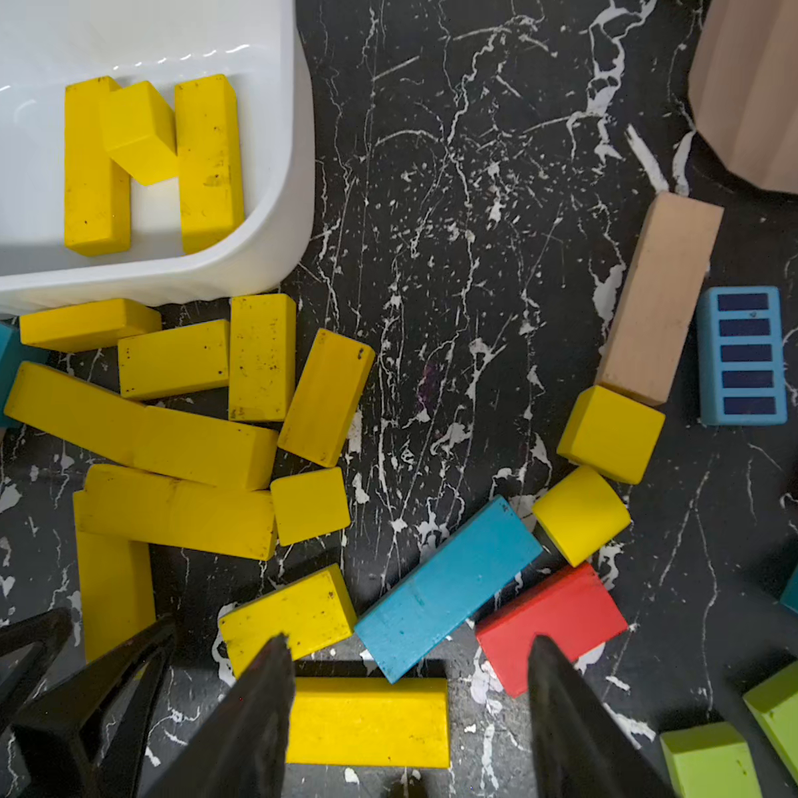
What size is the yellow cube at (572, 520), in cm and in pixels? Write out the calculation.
Real size ≈ 3.2 cm
Endpoints: (550, 538), (612, 488)
Apparent size = √((612 - 550)² + (538 - 488)²) = 80 px
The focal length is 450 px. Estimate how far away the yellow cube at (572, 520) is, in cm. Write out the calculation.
Depth = focal length × real size / apparent size = 450 × 3.2 / 80 = 18.0 cm
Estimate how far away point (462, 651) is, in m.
0.215
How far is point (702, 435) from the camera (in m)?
0.210
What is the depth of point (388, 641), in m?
0.205
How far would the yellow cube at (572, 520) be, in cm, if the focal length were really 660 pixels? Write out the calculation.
Depth = focal length × real size / apparent size = 660 × 3.2 / 80 = 26.4 cm
